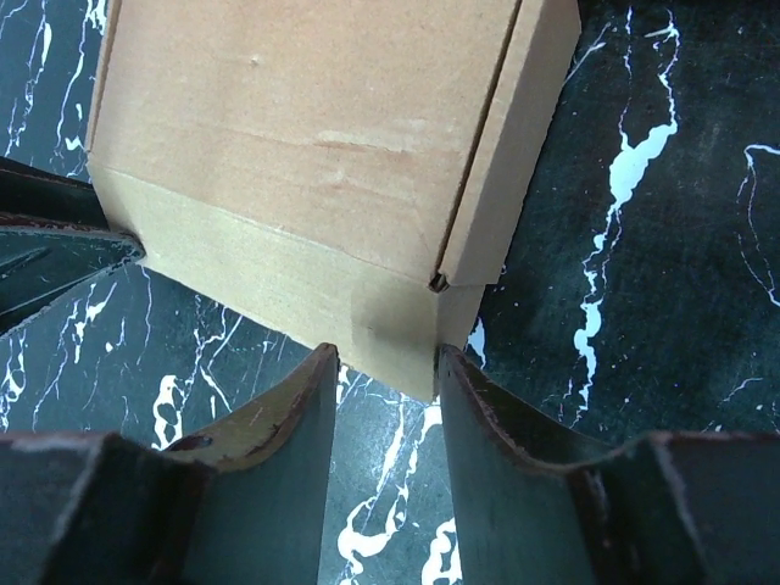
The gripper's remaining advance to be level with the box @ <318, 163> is 5 centimetres.
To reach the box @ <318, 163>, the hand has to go left.
